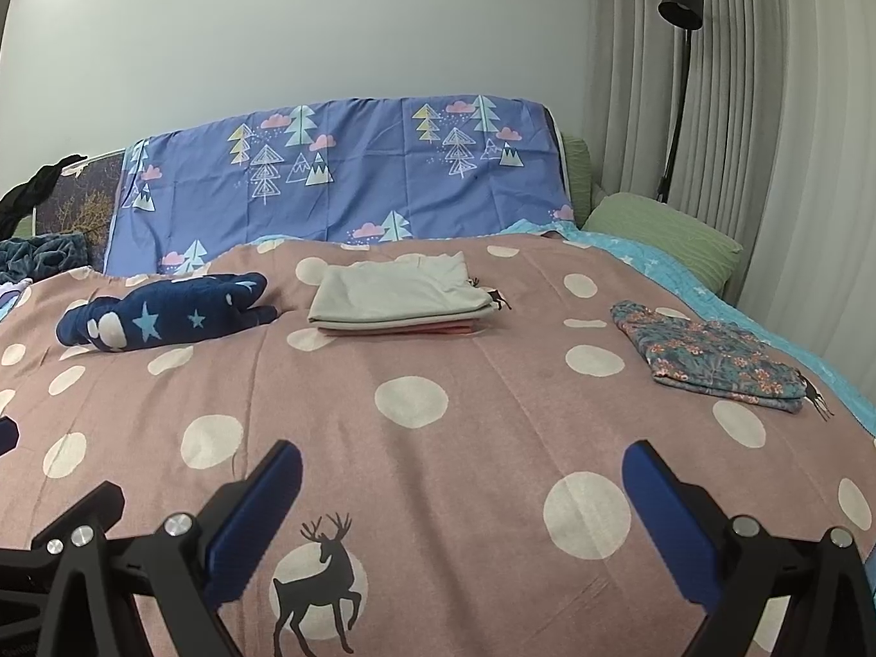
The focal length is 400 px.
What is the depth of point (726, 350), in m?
0.45
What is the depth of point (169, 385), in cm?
38.1
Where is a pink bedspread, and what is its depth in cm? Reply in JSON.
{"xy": [522, 613], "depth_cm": 21.0}
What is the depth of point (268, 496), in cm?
8.2
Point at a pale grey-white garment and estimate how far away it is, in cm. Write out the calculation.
Pixel: (415, 289)
Edges: (314, 299), (473, 284)
Size in pixels = sqrt((473 - 314)^2 + (299 - 284)^2) = 160 px
Actual size: about 21.4 cm
Distance = focal length * actual size / size in pixels = 400 * 21.4 / 160 = 53.5 cm
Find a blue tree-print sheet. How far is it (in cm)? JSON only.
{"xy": [444, 167], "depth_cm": 113.3}
